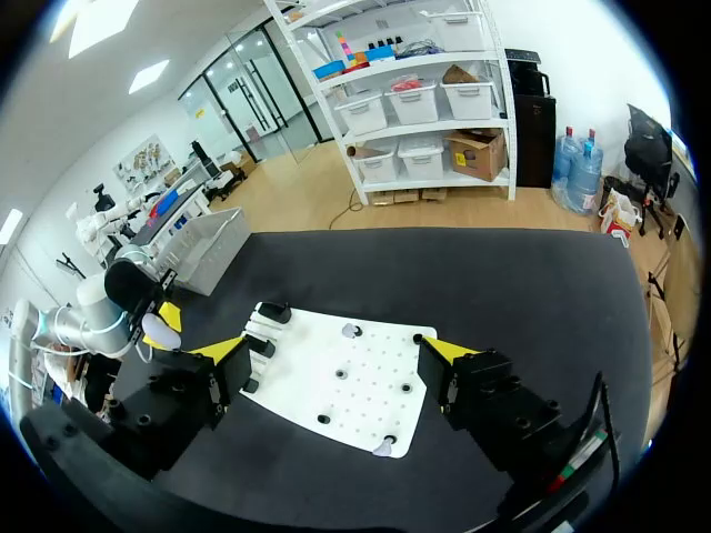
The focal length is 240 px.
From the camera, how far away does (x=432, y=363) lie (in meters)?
0.086

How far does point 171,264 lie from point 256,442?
2.155 feet

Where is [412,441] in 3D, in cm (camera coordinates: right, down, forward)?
(7.4, 19.0, 18.2)

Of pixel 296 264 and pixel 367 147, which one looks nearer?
pixel 296 264

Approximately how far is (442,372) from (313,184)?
2.547 metres

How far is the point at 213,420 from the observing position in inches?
2.37

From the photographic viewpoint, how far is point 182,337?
0.426 m

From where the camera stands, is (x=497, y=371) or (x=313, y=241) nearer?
(x=497, y=371)

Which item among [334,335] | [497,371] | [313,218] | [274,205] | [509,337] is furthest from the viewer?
[274,205]

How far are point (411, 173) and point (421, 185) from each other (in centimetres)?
11.4

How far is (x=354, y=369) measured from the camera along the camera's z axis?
0.260 metres

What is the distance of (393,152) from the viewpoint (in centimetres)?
147.1

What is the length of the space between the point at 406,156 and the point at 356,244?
4.050 feet

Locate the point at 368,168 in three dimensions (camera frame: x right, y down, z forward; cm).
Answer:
(19.0, -65.4, 159.6)

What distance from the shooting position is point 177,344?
0.197m

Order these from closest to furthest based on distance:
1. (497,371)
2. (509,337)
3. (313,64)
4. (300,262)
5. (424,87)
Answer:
(497,371) < (509,337) < (300,262) < (424,87) < (313,64)

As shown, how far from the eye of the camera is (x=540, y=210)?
1.129 meters

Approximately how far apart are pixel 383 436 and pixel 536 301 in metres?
0.246

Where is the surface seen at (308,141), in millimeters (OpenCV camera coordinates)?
(-542, -1909, 3453)

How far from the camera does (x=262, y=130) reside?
11.871 ft

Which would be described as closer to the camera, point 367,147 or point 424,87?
point 424,87

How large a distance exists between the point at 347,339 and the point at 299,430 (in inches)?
5.40

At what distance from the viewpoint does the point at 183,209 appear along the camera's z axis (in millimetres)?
1462
